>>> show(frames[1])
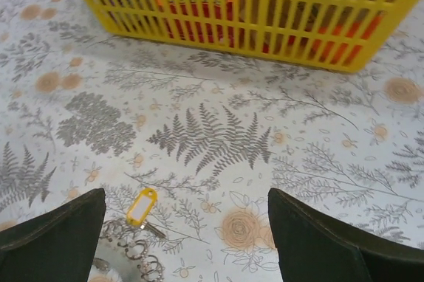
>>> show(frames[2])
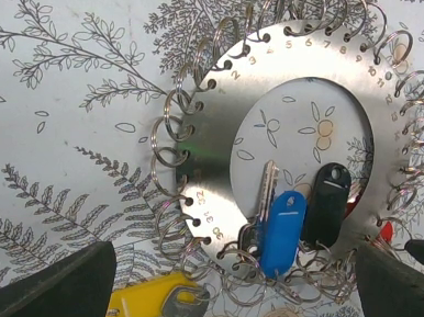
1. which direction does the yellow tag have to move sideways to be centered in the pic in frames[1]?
right
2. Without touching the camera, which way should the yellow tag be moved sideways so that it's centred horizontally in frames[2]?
right
